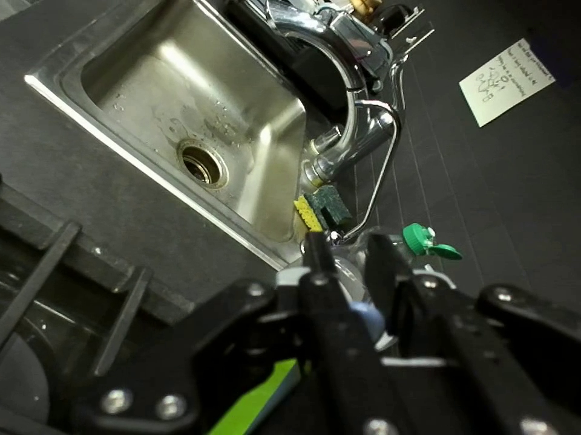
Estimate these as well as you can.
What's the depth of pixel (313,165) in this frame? approximately 80.7 cm
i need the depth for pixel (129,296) approximately 29.5 cm
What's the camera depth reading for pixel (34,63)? approximately 47.5 cm
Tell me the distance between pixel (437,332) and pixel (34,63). approximately 52.5 cm
